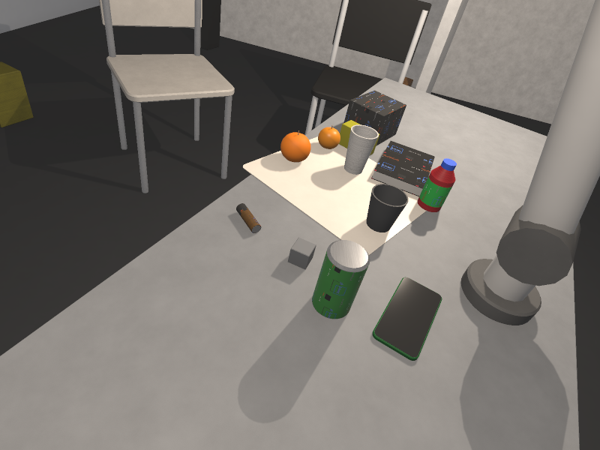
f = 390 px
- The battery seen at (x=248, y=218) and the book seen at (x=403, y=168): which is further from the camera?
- The book
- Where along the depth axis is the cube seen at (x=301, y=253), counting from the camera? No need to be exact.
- 27 inches
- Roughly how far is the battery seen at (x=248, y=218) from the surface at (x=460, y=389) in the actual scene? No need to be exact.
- 18 inches
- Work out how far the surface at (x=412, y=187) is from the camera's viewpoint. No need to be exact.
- 38 inches
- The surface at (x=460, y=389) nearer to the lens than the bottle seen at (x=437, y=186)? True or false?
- True
